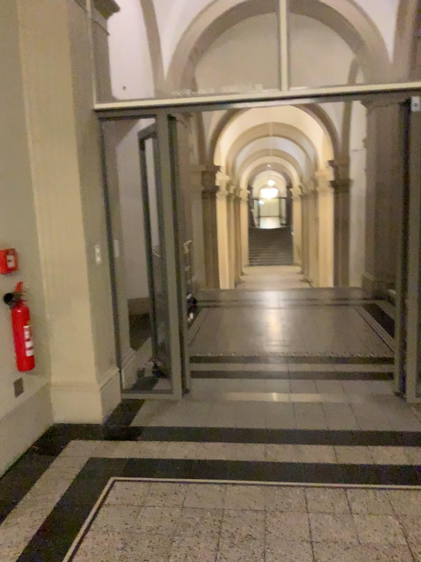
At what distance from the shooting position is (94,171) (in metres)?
3.36

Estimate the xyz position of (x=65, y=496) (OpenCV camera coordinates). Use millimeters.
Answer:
(-748, 1112, 2414)

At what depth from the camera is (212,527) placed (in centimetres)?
213

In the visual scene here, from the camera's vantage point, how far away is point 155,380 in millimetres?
3990

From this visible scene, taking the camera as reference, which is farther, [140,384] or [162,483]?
[140,384]

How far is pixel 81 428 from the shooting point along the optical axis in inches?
126

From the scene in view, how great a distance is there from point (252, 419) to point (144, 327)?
75.7 inches

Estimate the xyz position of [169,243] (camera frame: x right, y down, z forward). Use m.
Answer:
(-0.32, -0.26, 3.49)

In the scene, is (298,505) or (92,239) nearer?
(298,505)

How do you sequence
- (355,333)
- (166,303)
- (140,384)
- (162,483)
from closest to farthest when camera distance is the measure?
1. (162,483)
2. (166,303)
3. (140,384)
4. (355,333)

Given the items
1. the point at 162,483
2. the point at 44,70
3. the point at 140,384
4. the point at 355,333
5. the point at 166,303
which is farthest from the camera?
the point at 355,333

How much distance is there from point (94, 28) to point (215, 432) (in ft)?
9.75

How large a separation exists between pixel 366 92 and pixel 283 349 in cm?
249

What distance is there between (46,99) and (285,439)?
2.62 m

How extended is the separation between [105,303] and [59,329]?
40 cm

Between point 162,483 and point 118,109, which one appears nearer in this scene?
point 162,483

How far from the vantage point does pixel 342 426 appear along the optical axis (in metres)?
3.05

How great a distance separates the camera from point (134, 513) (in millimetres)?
2252

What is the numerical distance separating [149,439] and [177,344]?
0.81 metres

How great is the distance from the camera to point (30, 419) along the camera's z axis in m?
3.01

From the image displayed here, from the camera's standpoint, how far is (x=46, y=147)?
10.0ft

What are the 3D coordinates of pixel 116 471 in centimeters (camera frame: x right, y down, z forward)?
(-53, 107, 262)

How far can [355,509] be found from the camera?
2.23 metres
